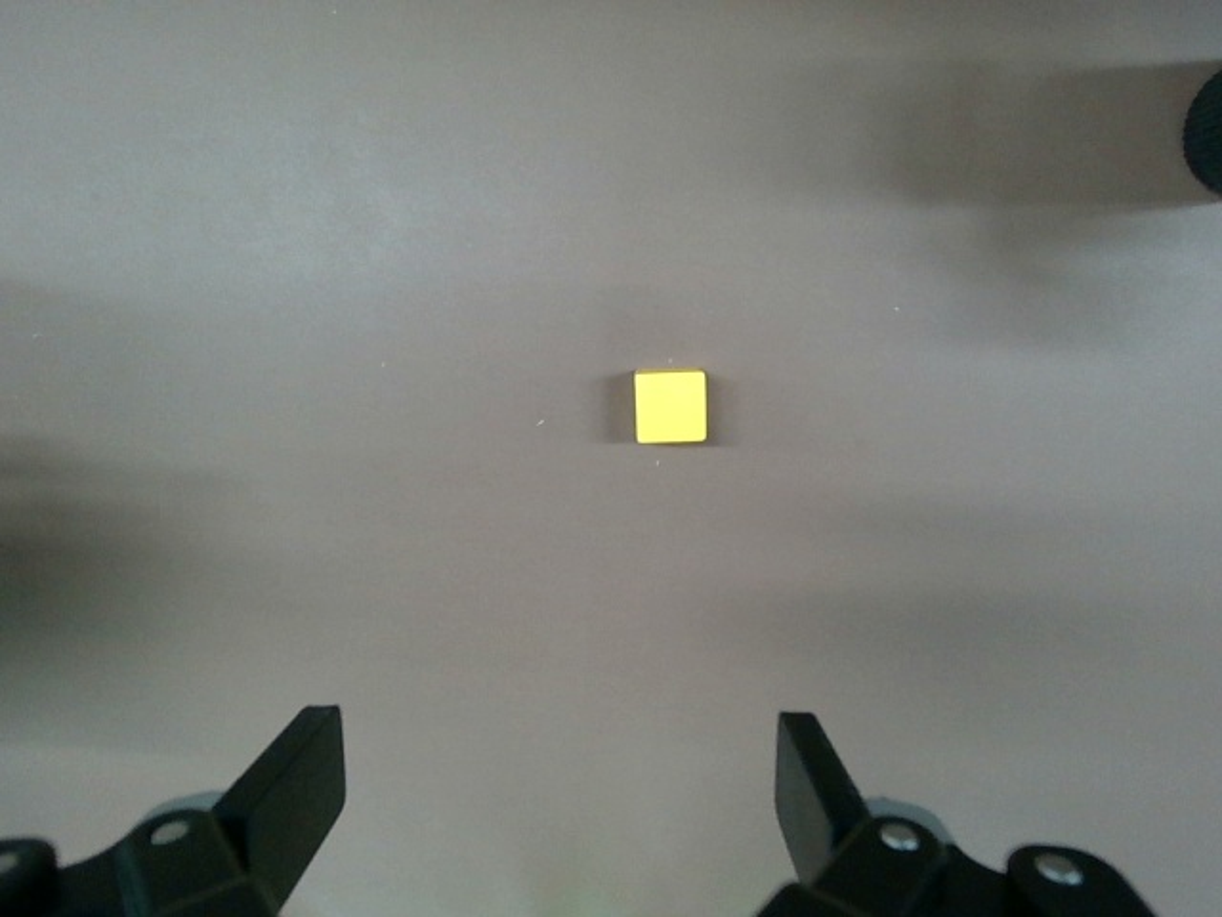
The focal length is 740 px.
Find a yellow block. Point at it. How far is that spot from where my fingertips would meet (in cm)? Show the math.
Where the fingertips would meet: at (567, 730), depth ≈ 16.4 cm
Yellow block: at (673, 396), depth ≈ 53.8 cm
Forward = object depth − fingertip depth = 53.8 − 16.4 = 37.4 cm
Right of the fingertips ≈ 5.2 cm
Down from the fingertips ≈ -10.7 cm
Distance = √(forward² + right² + down²) = √(37.4² + 5.2² + (-10.7)²) = 39.2 cm
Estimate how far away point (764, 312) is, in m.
0.56
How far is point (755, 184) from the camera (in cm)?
53.8
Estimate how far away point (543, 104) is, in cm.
53.3
